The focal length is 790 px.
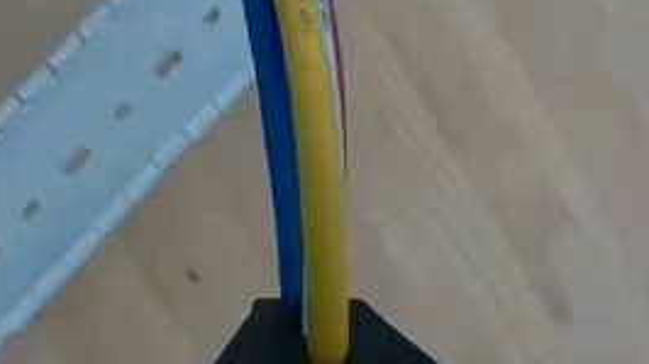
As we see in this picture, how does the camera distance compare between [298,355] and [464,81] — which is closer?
[298,355]

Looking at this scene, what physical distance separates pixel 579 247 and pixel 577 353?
0.04 meters

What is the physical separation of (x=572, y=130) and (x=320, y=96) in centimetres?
26.7

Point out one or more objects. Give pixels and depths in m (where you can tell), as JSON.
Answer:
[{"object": "cables", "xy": [298, 72]}, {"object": "white strip", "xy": [3, 247], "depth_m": 0.280}]

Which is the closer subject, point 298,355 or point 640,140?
point 298,355

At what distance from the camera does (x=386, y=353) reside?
8.9cm

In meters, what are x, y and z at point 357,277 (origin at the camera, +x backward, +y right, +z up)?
(-0.309, 0.011, -0.036)

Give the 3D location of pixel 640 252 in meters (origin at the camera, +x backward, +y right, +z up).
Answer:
(-0.334, 0.123, -0.028)

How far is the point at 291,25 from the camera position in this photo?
0.08 metres

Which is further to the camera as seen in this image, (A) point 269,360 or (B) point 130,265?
(B) point 130,265

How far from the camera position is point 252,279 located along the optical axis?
0.986 ft

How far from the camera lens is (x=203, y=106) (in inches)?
11.82

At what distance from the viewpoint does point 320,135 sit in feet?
0.27

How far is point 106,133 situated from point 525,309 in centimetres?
17.5

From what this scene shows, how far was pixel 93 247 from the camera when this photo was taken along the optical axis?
0.29 metres

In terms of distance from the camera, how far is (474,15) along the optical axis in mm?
326

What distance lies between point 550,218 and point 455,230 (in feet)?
0.13

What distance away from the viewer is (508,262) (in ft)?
1.06
